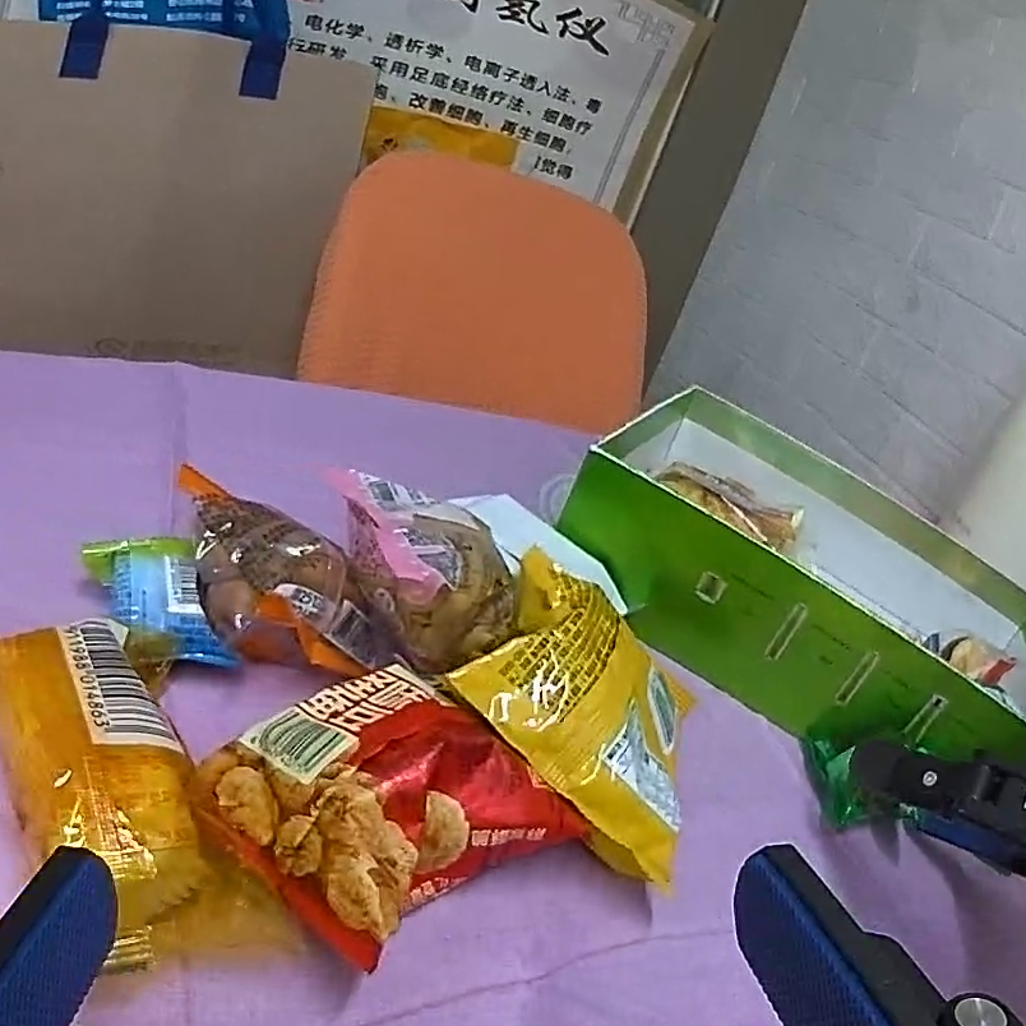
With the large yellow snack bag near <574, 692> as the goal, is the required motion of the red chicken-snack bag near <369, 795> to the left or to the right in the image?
right
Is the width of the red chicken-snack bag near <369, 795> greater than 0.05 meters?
Yes.
